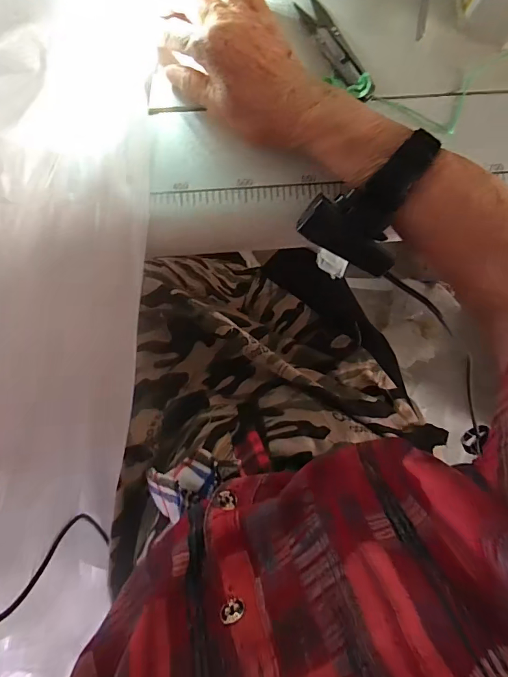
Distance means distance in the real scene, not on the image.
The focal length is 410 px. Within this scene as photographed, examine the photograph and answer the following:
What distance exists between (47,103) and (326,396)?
0.349m

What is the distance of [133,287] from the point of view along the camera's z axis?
324mm

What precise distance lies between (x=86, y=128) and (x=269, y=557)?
1.049 ft

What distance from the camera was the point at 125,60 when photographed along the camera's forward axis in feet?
0.991

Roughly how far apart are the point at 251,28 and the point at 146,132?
10.5 cm

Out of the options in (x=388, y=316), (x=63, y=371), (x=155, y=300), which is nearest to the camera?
(x=63, y=371)

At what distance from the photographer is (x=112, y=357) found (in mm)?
340

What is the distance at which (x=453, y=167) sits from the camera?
254 millimetres

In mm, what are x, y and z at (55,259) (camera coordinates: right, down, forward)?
(-142, -58, 292)

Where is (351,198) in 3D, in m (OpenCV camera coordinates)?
(0.065, -0.093, 0.262)

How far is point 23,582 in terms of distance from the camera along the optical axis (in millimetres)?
360

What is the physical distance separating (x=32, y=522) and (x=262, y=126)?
1.206 feet

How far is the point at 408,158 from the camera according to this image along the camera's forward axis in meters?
0.246

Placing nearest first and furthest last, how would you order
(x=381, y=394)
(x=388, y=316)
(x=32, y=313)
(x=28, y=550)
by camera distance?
(x=32, y=313)
(x=28, y=550)
(x=381, y=394)
(x=388, y=316)

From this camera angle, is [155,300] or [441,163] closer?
[441,163]

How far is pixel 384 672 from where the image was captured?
0.193 meters

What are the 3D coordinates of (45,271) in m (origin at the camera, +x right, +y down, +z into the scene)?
(-0.148, -0.049, 0.290)

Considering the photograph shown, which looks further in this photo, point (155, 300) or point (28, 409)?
point (155, 300)

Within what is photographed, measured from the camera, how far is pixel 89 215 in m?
0.296

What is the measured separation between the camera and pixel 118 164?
0.300m

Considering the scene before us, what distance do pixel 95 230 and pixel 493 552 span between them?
0.309 m

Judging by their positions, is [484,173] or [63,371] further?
[63,371]

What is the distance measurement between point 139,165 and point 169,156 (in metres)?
0.024
